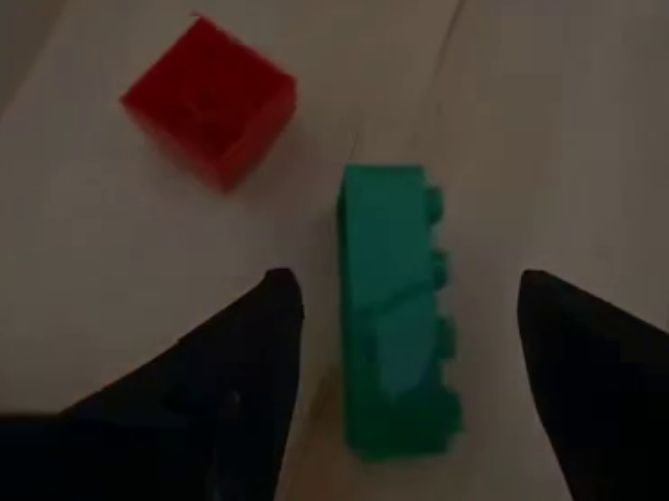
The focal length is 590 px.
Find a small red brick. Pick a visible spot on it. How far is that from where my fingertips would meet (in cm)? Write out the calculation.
Where the fingertips would meet: pixel (418, 303), depth: about 11.0 cm
Small red brick: pixel (210, 98), depth: about 15.0 cm
Ahead = object depth - fingertip depth = 15.0 - 11.0 = 4.0 cm
Right of the fingertips: about -5.0 cm
Down from the fingertips: about -4.6 cm
Total distance = sqrt(ahead^2 + right^2 + down^2) = sqrt(4.0^2 + (-5.0)^2 + (-4.6)^2) = 7.9 cm
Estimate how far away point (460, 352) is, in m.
0.159
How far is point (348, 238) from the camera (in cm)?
13.3
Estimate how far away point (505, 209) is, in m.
0.173
